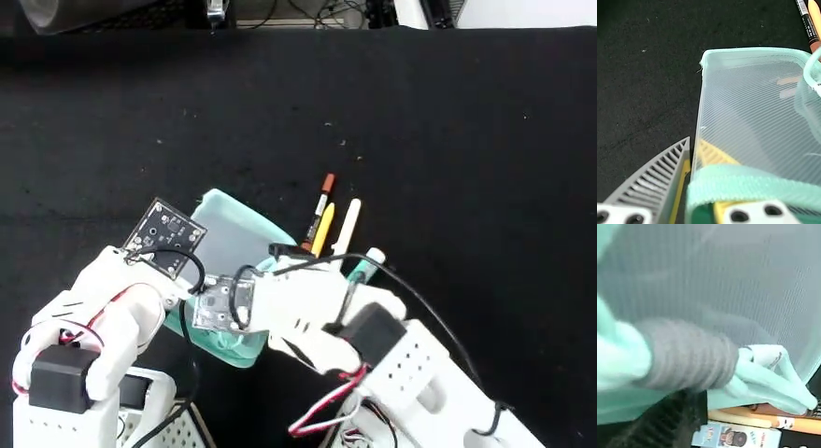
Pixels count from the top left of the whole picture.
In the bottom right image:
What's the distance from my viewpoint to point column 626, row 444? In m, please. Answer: ~0.096 meters
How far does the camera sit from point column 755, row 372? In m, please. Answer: ~0.111 meters
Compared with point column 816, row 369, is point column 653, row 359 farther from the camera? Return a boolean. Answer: false
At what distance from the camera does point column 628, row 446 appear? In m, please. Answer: ~0.096 meters
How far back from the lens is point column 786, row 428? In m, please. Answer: ~0.227 meters
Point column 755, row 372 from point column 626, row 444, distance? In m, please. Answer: ~0.046 meters
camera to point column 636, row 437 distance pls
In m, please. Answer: ~0.099 meters
